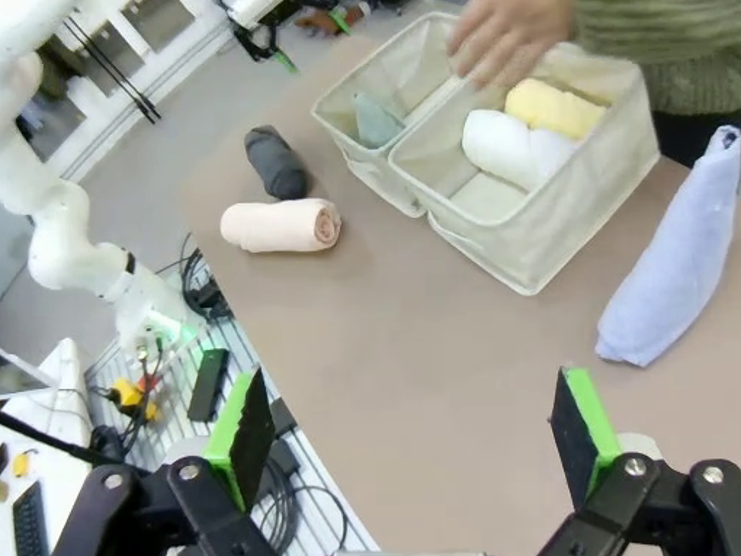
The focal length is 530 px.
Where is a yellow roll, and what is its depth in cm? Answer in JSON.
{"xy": [542, 106], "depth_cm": 68.7}
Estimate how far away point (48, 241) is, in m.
0.813
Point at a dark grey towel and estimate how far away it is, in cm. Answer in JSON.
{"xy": [272, 157], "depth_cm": 91.6}
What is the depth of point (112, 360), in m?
1.131
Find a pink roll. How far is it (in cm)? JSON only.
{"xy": [294, 225], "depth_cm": 78.0}
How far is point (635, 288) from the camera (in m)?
0.491
